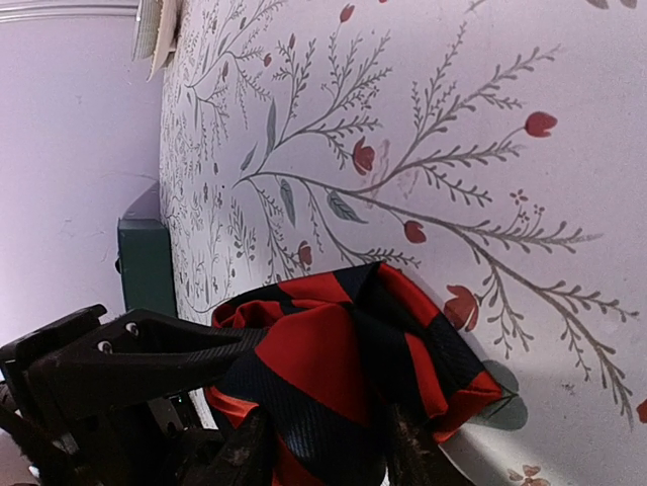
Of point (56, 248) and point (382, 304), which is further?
point (56, 248)

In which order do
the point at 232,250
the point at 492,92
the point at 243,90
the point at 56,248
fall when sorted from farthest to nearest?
the point at 56,248
the point at 232,250
the point at 243,90
the point at 492,92

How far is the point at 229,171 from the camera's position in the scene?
0.222 m

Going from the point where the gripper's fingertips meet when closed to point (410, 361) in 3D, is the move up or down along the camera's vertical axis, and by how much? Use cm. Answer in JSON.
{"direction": "up", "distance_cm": 2.1}

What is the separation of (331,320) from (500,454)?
60mm

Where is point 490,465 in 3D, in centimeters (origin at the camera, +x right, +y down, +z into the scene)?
(4.4, 6.0, 7.1)

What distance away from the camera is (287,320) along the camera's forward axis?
94mm

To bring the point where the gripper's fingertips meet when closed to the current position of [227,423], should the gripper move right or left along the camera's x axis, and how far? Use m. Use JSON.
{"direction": "left", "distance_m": 0.036}

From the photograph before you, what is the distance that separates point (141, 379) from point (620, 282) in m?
0.123

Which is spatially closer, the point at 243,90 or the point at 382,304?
the point at 382,304

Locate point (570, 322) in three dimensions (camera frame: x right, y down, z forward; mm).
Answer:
(49, 16, 56)

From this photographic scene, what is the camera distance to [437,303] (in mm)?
87

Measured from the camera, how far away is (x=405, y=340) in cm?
8.7

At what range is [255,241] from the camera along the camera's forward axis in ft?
0.629

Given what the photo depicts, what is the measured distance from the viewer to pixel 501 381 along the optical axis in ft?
0.231

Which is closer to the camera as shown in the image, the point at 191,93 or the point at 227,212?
the point at 227,212

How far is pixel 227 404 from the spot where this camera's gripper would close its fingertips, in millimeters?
34

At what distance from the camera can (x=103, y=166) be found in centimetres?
58.8

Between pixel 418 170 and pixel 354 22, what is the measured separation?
6.0 cm

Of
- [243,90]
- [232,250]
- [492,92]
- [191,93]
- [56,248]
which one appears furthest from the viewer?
[56,248]

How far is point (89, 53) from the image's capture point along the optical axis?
1.667 ft

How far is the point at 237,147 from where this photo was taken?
0.678 feet

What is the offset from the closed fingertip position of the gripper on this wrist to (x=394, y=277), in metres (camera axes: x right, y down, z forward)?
(0.019, -0.042, 0.004)

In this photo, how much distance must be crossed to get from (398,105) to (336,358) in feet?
0.237

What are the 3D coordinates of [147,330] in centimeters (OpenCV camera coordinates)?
(-7.3, 3.7, 12.6)

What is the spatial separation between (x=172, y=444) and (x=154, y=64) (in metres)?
0.478

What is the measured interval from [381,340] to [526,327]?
4.0cm
